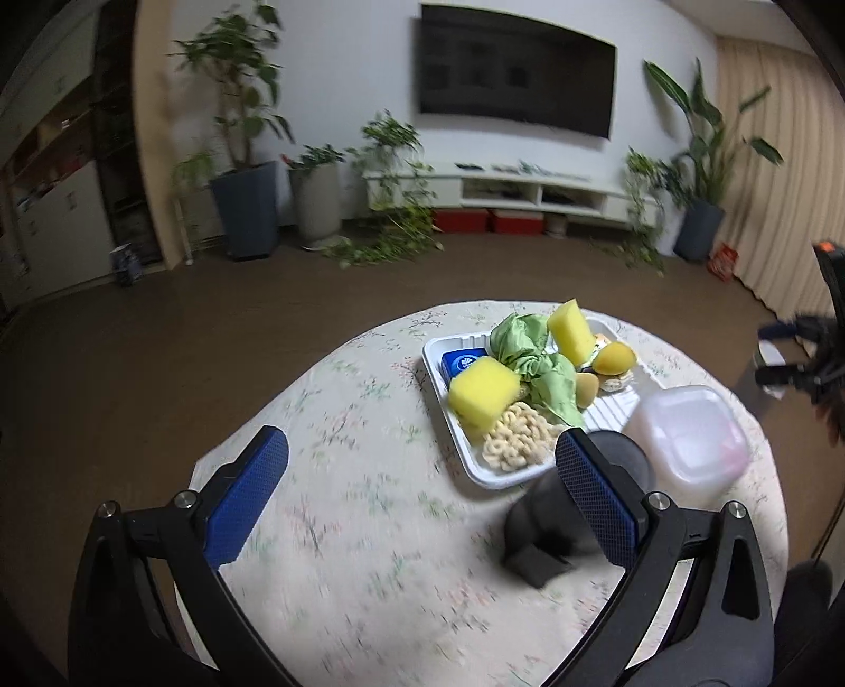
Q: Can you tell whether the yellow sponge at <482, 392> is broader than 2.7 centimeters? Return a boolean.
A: True
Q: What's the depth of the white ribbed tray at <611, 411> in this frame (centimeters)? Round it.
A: 33 centimeters
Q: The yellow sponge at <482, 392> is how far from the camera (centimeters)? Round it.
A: 29 centimeters
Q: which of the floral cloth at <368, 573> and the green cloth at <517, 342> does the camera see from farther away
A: The green cloth
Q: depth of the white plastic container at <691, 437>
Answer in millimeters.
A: 160 millimeters
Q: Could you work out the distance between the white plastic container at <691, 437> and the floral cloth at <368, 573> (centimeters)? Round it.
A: 26 centimeters
